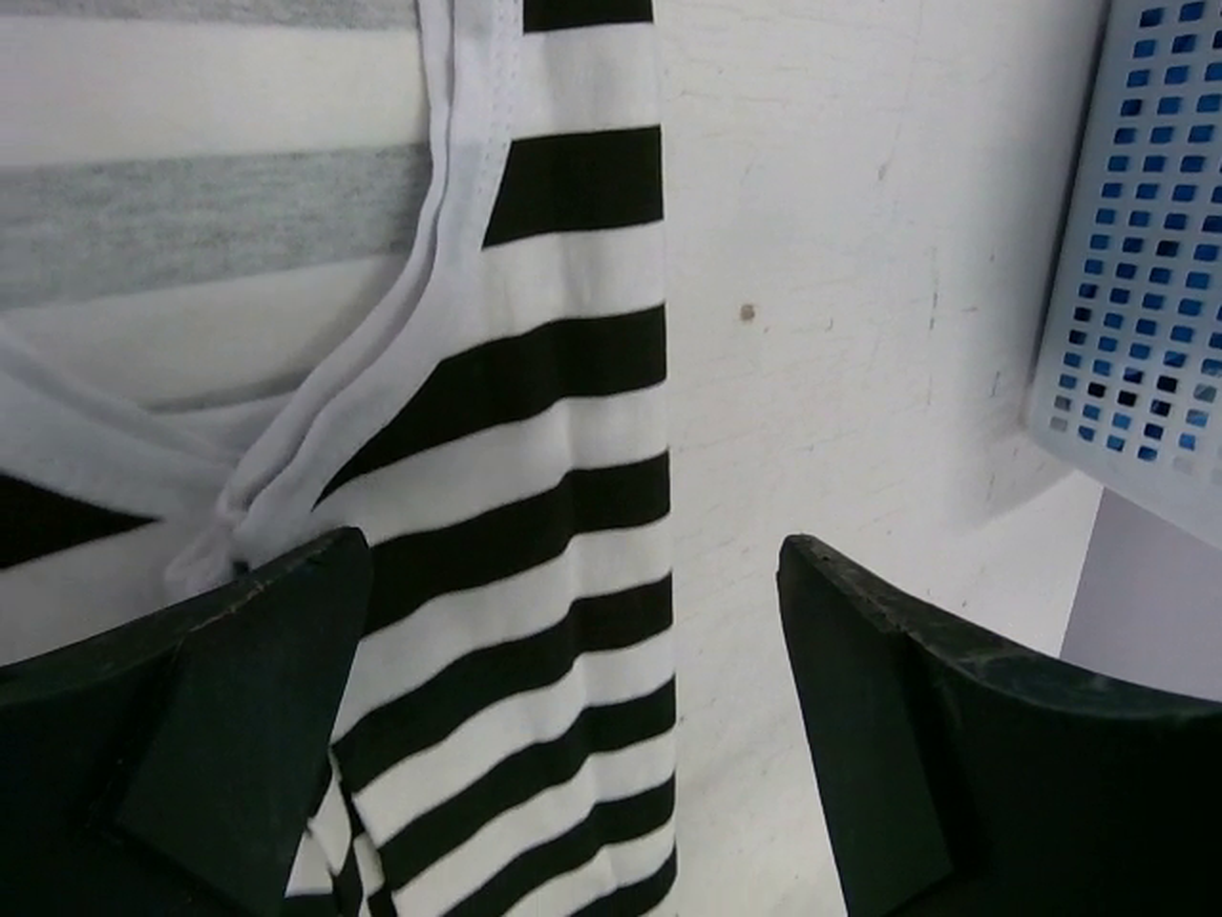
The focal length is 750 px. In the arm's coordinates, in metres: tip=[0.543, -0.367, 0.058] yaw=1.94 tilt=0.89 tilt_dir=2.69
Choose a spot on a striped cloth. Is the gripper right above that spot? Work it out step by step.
Striped cloth: at (214, 161)
Going straight down, the gripper lands at: (476, 503)
Offset right in the image: about -0.046 m
Offset up in the image: about 0.072 m
Image right, in the arm's axes = (cos(yaw), sin(yaw)) = (cos(1.94), sin(1.94)) = (-0.361, 0.933)
Image up, in the arm's axes = (-sin(yaw), cos(yaw)) = (-0.933, -0.361)
Move = offset right * image right + offset up * image up = -0.046 * (-0.361, 0.933) + 0.072 * (-0.933, -0.361) = (-0.051, -0.069) m
Target = tip + move = (0.543, -0.367) + (-0.051, -0.069) = (0.492, -0.436) m
Distance to move = sqrt((-0.051)^2 + (-0.069)^2) = 0.086 m
Lined up (within 0.02 m)? 0.086 >= 0.02, so no
